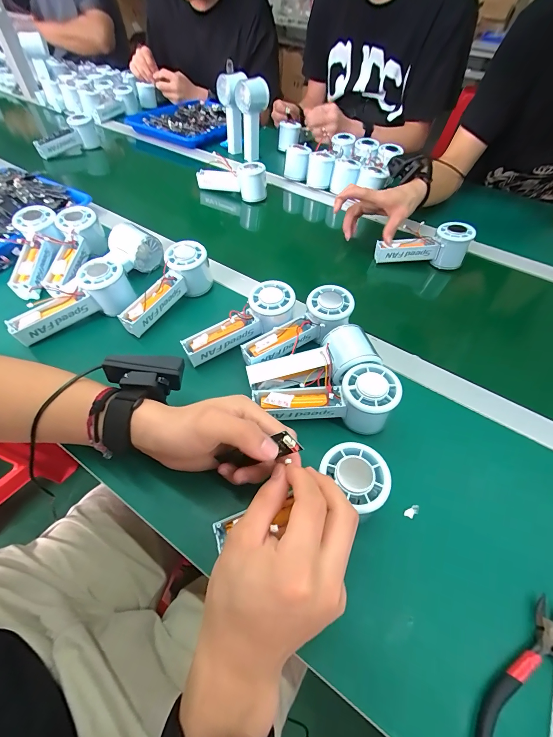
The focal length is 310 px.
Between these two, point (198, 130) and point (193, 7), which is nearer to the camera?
point (198, 130)

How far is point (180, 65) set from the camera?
3.565ft

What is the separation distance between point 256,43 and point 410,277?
981 millimetres

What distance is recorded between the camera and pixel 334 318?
36.9 centimetres

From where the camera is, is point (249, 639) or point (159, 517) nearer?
point (249, 639)

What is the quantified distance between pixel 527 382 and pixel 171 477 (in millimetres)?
828

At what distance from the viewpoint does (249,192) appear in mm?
652

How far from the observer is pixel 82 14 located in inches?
47.91

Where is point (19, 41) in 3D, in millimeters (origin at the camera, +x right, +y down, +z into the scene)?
(-763, -973, 915)

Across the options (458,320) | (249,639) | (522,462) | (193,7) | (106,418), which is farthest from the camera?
(193,7)

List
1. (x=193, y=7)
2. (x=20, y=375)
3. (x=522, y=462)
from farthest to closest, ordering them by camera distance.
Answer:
(x=193, y=7)
(x=522, y=462)
(x=20, y=375)

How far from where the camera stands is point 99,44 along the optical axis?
4.055ft

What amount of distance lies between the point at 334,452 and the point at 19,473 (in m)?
1.03

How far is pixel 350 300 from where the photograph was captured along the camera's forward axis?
37.5cm

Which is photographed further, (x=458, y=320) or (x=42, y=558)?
(x=458, y=320)

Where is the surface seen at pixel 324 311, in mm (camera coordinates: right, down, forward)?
(58, -69, 370)

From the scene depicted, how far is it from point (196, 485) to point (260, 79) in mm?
832

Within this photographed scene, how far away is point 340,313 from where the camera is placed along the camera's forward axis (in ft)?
1.21

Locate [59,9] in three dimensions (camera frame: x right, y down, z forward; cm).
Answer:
(-90.1, -149.5, 128.2)

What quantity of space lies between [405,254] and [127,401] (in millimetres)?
486

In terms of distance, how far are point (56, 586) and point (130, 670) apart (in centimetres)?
13.8

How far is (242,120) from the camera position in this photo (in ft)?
2.41

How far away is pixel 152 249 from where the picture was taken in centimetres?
47.2
